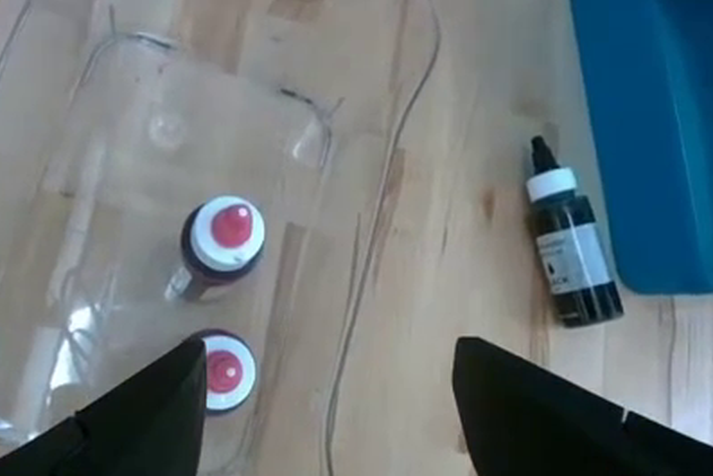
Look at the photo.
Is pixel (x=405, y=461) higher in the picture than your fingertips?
nope

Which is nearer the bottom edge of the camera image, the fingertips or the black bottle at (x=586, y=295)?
the fingertips

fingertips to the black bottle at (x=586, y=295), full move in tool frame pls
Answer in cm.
16 cm to the right, 8 cm down, 22 cm forward

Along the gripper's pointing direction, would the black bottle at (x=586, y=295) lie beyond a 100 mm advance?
yep

